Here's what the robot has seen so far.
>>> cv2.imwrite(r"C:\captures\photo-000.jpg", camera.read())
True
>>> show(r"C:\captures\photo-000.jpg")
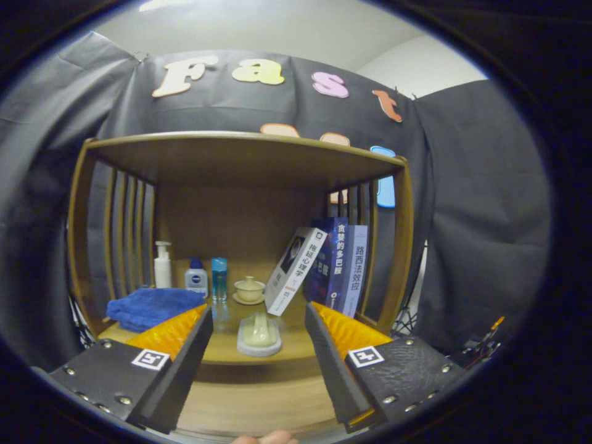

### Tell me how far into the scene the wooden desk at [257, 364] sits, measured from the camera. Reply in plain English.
Approximately 235 mm.

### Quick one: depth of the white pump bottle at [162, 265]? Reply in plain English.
About 423 mm.

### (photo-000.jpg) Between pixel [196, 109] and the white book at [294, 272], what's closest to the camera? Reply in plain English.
That's the white book at [294, 272].

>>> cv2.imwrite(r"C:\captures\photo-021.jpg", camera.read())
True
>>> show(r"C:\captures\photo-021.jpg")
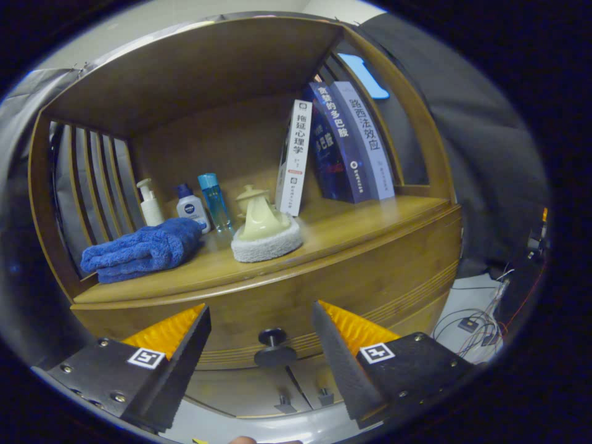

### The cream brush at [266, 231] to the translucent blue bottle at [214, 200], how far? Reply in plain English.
Roughly 260 mm.

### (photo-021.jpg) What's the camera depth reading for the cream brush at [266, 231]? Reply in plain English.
The depth is 187 mm.

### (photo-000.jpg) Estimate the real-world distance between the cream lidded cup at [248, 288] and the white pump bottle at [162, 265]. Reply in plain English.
Close to 236 mm.

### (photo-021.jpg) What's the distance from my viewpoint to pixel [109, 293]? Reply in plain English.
Approximately 153 mm.

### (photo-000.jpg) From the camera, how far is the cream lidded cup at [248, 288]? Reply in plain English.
About 461 mm.

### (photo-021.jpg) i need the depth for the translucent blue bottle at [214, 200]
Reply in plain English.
Roughly 396 mm from the viewpoint.

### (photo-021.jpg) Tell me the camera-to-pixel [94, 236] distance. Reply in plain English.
Maybe 213 mm.

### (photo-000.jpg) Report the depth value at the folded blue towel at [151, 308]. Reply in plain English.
It's 263 mm away.

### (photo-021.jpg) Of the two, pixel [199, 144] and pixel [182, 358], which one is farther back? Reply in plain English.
Pixel [199, 144] sits farther back.

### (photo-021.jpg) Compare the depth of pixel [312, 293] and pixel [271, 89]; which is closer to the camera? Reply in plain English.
Pixel [312, 293] is the nearer one.

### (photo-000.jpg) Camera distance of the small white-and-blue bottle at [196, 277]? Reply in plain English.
461 mm from the camera.

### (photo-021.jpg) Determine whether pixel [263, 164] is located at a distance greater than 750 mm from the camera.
no

